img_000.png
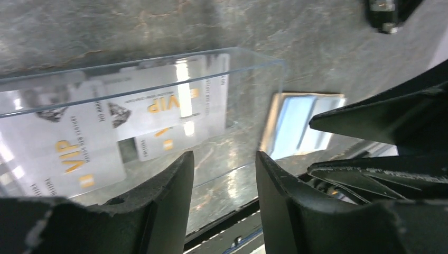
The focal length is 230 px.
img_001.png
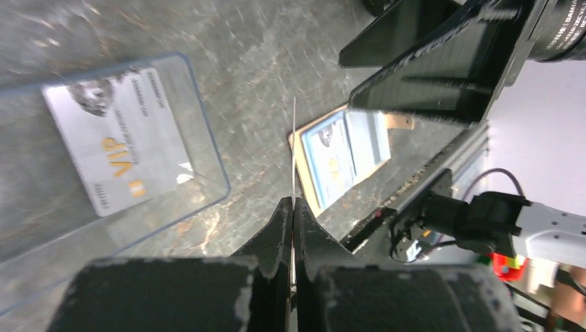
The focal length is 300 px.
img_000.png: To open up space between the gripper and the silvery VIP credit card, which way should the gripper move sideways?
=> right
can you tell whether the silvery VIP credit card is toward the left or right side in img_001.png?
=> left
